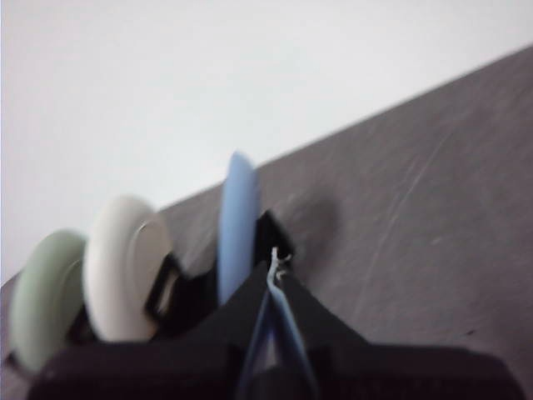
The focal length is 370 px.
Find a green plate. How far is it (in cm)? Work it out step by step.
Pixel: (46, 295)
Edges: (31, 372), (63, 230)
Span in pixels = √((63 - 31)² + (372 - 230)²) = 146 px
True span ≈ 17.8 cm
Distance from the camera = focal length × true span / span in pixels = 370 × 17.8 / 146 = 45.1 cm
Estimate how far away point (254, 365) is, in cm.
9.2
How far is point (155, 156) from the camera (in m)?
0.834
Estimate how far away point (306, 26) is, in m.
0.673
